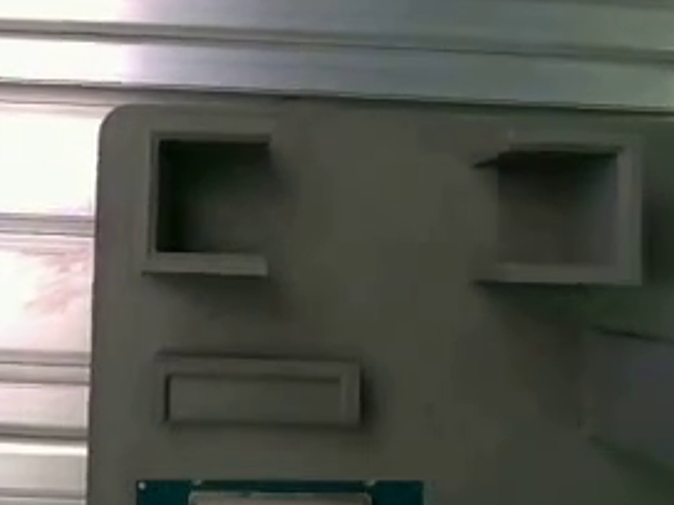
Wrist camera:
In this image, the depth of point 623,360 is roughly 27.6 cm.
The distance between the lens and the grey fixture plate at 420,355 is 29.0 cm.
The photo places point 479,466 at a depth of 29.2 cm.
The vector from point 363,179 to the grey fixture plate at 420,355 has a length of 5.3 cm.
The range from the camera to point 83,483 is 28.3 cm.
